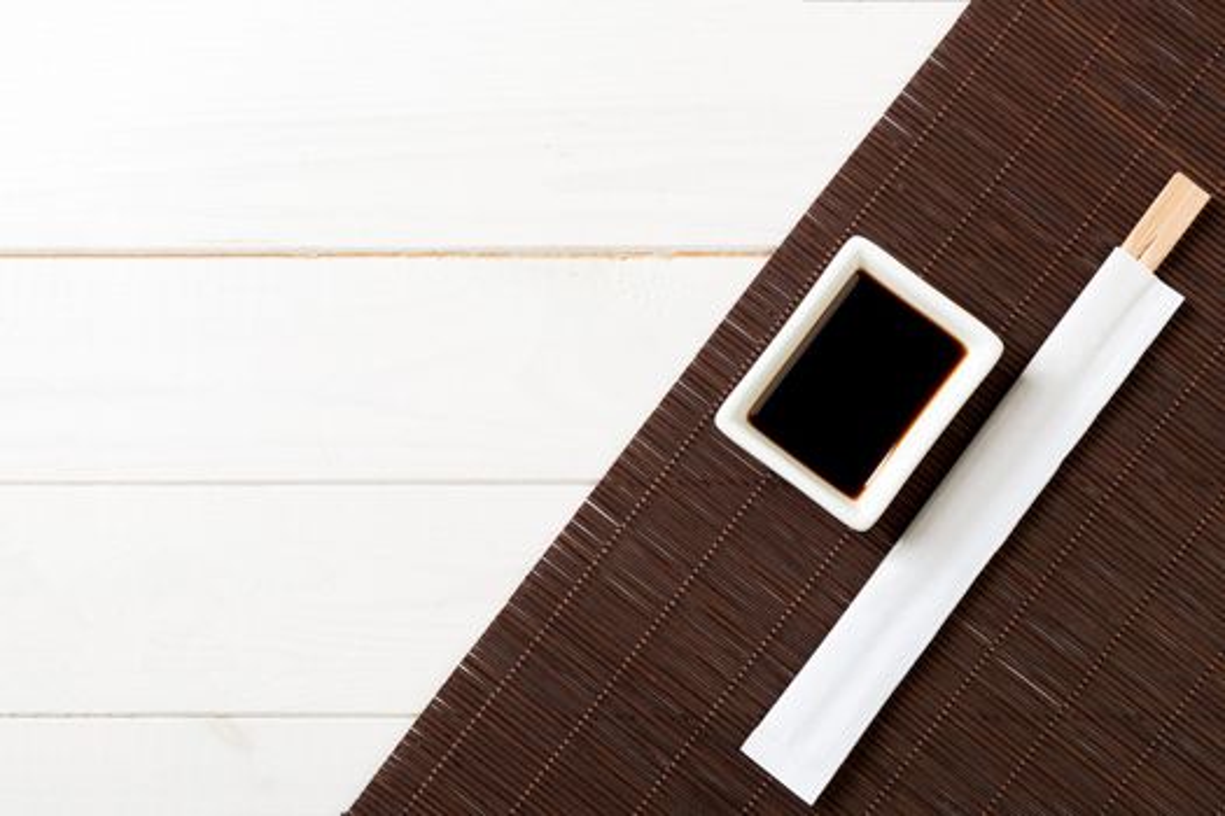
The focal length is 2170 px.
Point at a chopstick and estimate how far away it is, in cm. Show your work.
Position in the image: (1165, 220)
Edges: (1137, 259), (1193, 183)
Size in the image = sqrt((1193 - 1137)**2 + (259 - 183)**2) = 94 px
Real size ~ 2.8 cm
Depth = focal length * real size / size in the image = 2170 * 2.8 / 94 = 64.6 cm
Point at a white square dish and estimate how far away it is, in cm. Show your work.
Position in the image: (799, 346)
Edges: (785, 479), (934, 287)
Size in the image = sqrt((934 - 785)**2 + (479 - 287)**2) = 243 px
Real size ~ 6.8 cm
Depth = focal length * real size / size in the image = 2170 * 6.8 / 243 = 60.7 cm
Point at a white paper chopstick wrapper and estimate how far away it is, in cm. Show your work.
Position in the image: (962, 525)
Edges: (775, 777), (1149, 273)
Size in the image = sqrt((1149 - 775)**2 + (777 - 273)**2) = 628 px
Real size ~ 18.0 cm
Depth = focal length * real size / size in the image = 2170 * 18.0 / 628 = 62.2 cm
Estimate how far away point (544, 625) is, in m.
0.633
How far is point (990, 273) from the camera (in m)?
0.635
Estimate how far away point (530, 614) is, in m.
0.633
